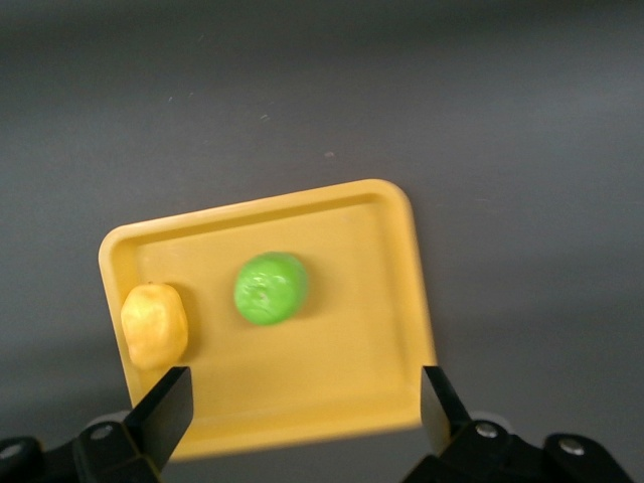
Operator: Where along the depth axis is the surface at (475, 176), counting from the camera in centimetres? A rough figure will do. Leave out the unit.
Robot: 42
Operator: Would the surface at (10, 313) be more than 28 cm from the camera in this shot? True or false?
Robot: True.
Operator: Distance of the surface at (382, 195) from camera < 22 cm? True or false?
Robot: False.
